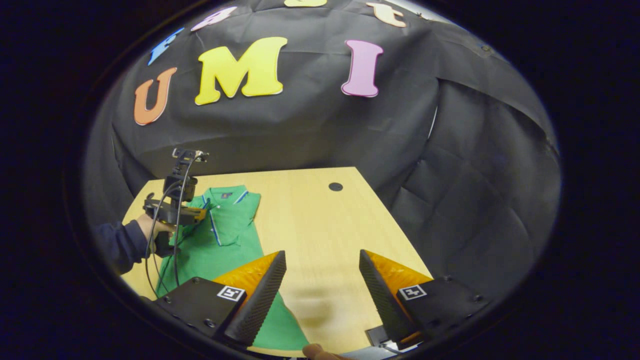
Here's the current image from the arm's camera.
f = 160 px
camera to the surface at (313, 102) distance pls
In centimetres, please.
51.5 cm or so.

depth of the surface at (298, 158)
In centimetres, please.
Looks like 66.9 cm.

From the camera's point of view, is the surface at (432, 181) more than 100 cm away?
no

From the camera, how far is the surface at (354, 242) in centimetres?
Its depth is about 38.3 cm.

